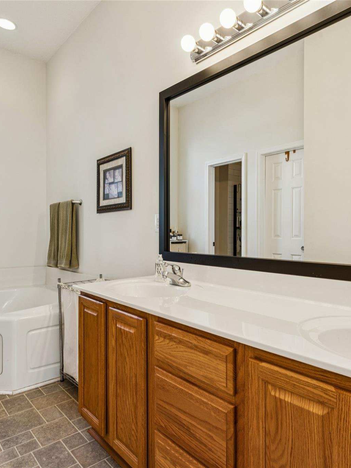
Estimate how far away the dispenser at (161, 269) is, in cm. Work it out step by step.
Edges: (160, 254), (160, 282)
Actual span ~ 15.9 cm
Span in the image = 282 - 254 = 28 px
Focal length ~ 310 px
Depth = focal length * actual span / span in the image = 310 * 15.9 / 28 = 176.0 cm
